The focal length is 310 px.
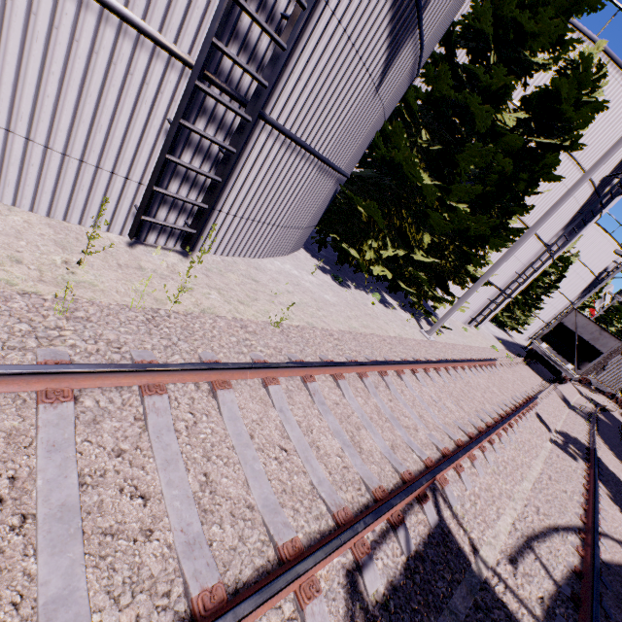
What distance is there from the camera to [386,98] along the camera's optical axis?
24.3 feet

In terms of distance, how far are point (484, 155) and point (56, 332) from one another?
10.6 metres

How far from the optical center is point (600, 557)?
591cm

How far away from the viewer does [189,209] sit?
218 inches

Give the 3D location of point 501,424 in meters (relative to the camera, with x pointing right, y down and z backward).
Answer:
(4.81, 2.85, -7.84)

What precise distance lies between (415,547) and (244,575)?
225cm

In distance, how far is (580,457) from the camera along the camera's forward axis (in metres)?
10.6

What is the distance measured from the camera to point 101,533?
2.14m

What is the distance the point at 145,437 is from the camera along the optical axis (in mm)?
2787

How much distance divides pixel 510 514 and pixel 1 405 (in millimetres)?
7400

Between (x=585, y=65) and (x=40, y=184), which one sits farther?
(x=585, y=65)

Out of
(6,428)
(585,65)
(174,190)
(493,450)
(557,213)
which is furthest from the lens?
(557,213)

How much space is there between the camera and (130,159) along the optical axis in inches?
179

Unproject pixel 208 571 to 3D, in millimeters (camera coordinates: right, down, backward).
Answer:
(-742, 1890, -2252)

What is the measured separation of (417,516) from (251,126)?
5.95 metres

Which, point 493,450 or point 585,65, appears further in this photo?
point 585,65

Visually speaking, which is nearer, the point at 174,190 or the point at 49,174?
the point at 49,174

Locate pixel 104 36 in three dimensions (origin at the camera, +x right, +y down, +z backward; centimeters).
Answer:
(-238, -317, -359)

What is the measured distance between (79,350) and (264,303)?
3.58 meters

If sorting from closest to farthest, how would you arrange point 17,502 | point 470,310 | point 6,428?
point 17,502 → point 6,428 → point 470,310

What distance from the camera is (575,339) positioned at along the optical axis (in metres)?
18.6

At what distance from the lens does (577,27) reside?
478 inches

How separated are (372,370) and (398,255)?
19.5ft
